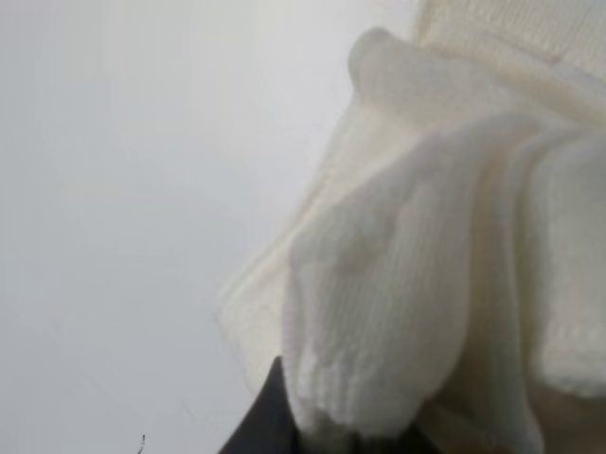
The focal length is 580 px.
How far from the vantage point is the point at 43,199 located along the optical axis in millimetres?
312

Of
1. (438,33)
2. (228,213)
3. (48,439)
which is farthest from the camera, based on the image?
(48,439)

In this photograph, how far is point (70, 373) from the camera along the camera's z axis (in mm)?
283

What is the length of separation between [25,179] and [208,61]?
6.60 inches

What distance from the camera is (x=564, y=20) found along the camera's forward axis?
0.134 m

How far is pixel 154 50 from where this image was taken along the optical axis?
24.6 cm

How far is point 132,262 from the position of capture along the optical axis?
247mm

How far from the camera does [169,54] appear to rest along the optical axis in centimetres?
23.8

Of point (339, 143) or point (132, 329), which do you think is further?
point (132, 329)

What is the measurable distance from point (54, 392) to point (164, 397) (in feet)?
0.332

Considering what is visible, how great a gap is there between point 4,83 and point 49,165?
87 mm

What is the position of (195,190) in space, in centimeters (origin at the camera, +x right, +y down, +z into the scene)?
(-4.2, -1.5, 21.9)

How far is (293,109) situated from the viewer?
0.188 meters

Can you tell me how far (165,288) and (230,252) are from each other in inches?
1.64

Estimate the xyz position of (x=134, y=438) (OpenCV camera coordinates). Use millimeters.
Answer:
(-70, 87, 241)

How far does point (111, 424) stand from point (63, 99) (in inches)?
6.47

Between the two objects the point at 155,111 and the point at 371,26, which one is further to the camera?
the point at 155,111

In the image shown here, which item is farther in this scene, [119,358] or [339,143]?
[119,358]

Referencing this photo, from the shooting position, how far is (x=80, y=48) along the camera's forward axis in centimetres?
29.0

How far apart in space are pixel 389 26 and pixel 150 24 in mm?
127

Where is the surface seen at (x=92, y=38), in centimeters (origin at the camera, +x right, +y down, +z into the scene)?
(-10.3, -9.3, 28.3)

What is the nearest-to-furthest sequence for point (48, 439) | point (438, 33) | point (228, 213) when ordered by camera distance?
point (438, 33), point (228, 213), point (48, 439)

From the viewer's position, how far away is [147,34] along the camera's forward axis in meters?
0.250
